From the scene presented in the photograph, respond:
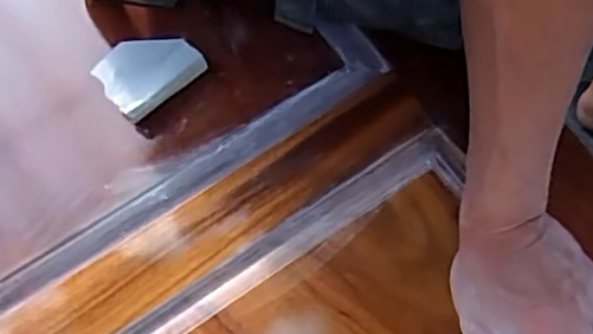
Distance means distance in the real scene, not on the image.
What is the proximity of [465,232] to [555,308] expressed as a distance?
7.3cm

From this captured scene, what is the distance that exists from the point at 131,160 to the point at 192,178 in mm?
48

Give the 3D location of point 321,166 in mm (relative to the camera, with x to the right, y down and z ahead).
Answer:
(19, 0, 504)

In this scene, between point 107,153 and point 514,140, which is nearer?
point 514,140

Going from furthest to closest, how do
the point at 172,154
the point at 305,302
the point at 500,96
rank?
the point at 172,154 > the point at 305,302 > the point at 500,96

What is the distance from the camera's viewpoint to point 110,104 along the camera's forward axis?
536 millimetres

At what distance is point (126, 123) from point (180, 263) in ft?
0.389

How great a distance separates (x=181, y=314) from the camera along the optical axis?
18.59 inches

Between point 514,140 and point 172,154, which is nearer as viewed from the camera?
point 514,140

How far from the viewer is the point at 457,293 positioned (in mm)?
432

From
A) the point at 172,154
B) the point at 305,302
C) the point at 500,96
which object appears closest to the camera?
the point at 500,96

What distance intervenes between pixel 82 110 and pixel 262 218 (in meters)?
0.163

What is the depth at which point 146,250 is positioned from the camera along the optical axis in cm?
49.3

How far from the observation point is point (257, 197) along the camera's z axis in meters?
0.500

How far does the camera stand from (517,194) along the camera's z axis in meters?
0.399

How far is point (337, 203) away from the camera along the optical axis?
48.9 centimetres

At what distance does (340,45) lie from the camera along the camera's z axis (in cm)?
54.0

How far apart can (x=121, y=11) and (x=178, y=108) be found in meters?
0.104

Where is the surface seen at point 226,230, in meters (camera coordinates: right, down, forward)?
(-0.048, 0.045, 0.492)

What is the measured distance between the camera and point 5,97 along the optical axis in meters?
0.548

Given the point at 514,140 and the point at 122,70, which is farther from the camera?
the point at 122,70

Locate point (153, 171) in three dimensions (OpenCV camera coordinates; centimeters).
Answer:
(-10.3, 0.4, 51.8)

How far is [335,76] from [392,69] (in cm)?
4.5
